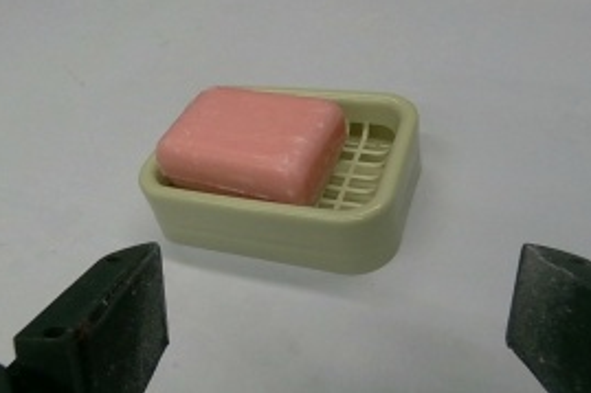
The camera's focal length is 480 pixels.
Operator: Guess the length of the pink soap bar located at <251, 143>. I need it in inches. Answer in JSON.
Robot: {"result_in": 3.1}
